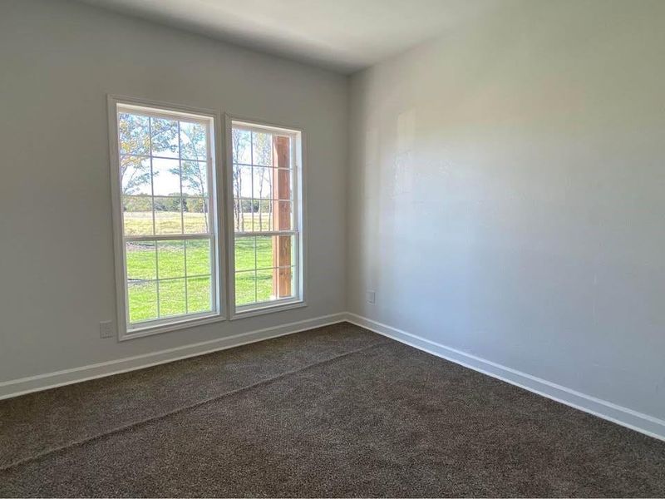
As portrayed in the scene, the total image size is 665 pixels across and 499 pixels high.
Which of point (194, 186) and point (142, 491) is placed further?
point (194, 186)

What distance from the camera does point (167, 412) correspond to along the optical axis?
7.82ft

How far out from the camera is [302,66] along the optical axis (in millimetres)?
3803

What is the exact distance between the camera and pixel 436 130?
3.29 meters

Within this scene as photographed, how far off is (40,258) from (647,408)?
4120 millimetres

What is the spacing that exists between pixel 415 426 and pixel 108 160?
2.92 metres

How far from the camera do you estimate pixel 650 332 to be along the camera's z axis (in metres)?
2.18

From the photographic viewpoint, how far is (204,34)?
10.3 feet

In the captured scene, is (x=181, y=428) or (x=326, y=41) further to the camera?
(x=326, y=41)

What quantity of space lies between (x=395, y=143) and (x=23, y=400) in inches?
144

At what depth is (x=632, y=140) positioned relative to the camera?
219cm

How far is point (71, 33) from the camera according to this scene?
2.65 m

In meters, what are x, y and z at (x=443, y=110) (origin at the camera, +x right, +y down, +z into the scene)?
(0.97, -1.22, 3.22)

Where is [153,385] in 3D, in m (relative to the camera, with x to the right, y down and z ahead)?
(-1.35, 1.02, 2.76)

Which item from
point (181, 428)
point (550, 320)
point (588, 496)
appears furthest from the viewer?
point (550, 320)

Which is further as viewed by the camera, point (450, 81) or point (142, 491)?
point (450, 81)

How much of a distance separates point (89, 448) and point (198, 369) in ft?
3.43

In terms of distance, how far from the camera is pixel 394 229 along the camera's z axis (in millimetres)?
3770

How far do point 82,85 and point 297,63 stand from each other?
1947 mm

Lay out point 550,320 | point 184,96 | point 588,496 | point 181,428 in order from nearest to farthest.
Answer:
1. point 588,496
2. point 181,428
3. point 550,320
4. point 184,96

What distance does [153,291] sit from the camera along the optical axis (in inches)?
125

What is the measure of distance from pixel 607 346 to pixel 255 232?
3.00m

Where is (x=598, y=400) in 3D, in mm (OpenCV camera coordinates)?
(1735, 983, 2387)
